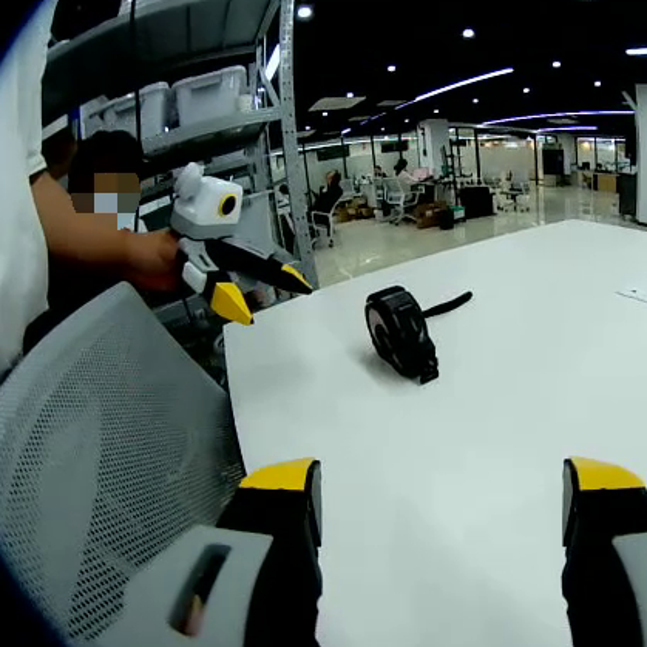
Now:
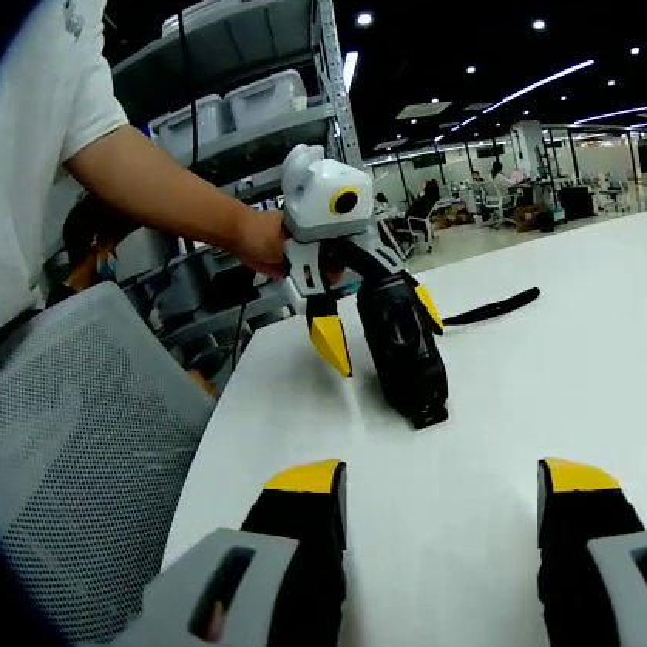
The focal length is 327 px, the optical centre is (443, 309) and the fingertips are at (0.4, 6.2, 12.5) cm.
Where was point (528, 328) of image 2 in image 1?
[463, 329]
